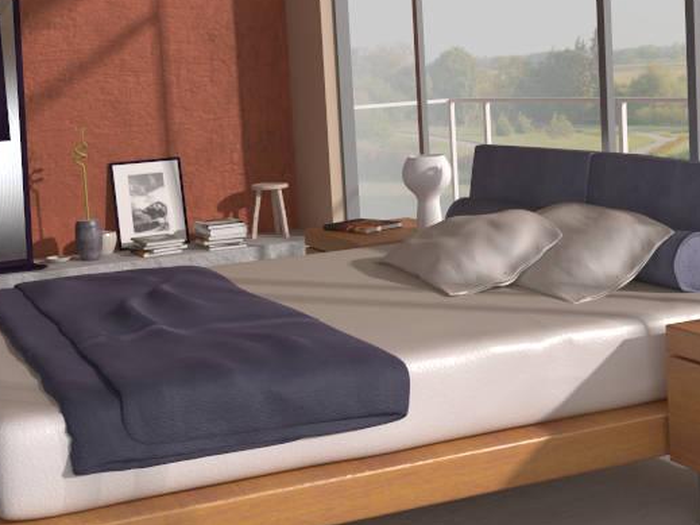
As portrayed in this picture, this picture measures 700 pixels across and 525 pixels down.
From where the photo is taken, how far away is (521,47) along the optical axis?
2365 centimetres

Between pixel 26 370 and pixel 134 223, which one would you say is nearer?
pixel 26 370

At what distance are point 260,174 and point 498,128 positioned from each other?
16681 mm

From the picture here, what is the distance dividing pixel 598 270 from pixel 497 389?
28.6 inches

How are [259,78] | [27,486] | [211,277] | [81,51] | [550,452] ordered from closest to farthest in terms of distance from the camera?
[27,486], [550,452], [211,277], [81,51], [259,78]

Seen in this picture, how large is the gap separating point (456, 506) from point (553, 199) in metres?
1.45

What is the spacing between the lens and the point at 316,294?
4.05 m

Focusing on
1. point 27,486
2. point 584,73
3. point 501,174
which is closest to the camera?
point 27,486

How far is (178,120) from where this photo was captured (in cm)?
761

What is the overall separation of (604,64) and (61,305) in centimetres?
245

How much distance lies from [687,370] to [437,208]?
2.24 metres

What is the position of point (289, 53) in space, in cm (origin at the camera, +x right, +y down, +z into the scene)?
(-40, -138, 785)

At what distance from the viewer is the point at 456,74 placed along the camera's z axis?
2408 cm

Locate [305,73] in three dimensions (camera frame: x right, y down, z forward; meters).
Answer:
(-0.29, -1.21, 7.63)

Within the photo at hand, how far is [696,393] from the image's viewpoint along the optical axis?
3.29 metres

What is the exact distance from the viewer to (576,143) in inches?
933

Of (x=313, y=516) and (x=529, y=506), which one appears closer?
(x=313, y=516)

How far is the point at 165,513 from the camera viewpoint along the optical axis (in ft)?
9.42

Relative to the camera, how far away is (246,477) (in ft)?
9.95

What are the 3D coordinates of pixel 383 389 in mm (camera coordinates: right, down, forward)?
(84, 322, 3086)

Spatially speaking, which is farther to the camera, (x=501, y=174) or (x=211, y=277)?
(x=501, y=174)

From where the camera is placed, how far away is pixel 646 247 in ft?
12.5

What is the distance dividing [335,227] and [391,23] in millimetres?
19224
